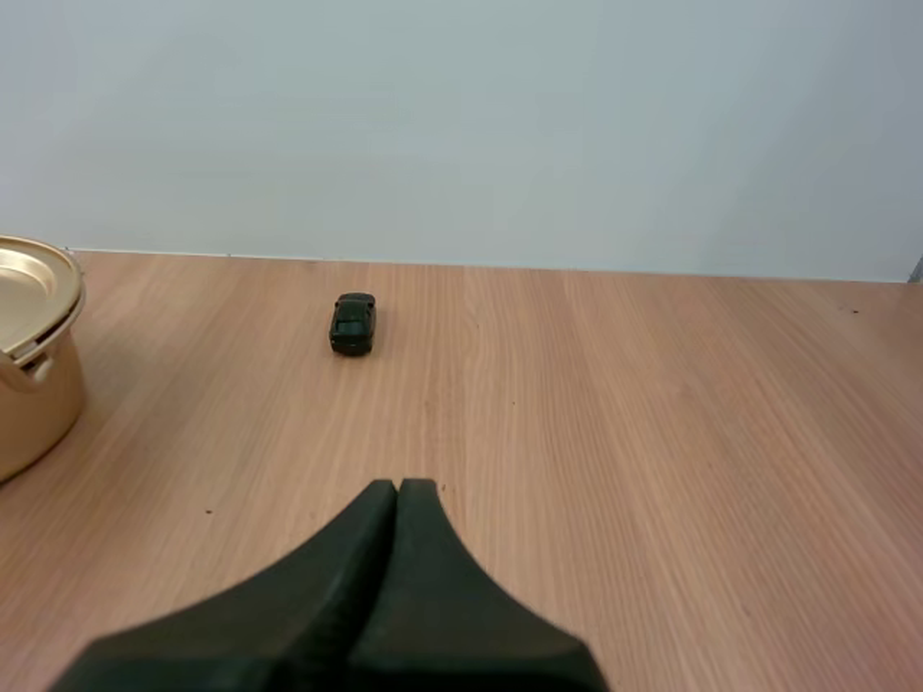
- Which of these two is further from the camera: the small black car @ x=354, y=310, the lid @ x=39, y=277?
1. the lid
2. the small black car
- 2
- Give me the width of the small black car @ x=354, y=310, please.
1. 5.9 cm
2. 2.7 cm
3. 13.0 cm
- 2
